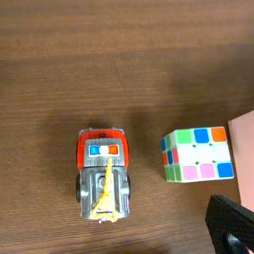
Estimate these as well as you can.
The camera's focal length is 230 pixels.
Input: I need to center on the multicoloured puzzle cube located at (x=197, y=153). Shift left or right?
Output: right
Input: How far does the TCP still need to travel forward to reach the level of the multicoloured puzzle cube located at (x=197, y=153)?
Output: 5in
